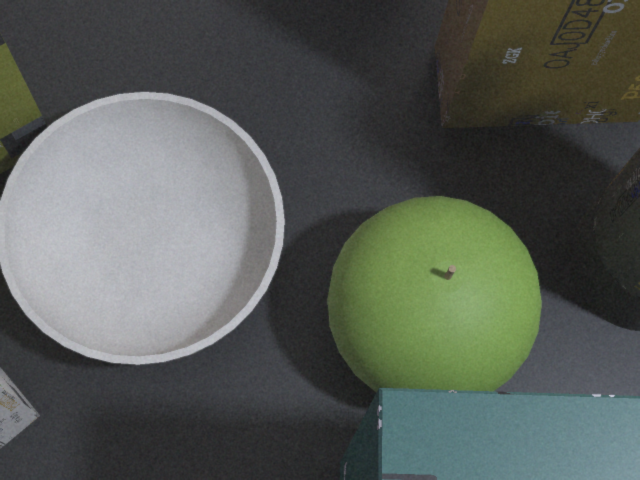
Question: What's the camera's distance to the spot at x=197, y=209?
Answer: 0.465 m.

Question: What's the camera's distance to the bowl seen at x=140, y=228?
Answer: 0.462 m.

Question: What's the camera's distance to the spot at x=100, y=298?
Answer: 0.452 m.

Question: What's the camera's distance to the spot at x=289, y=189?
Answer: 0.473 m.

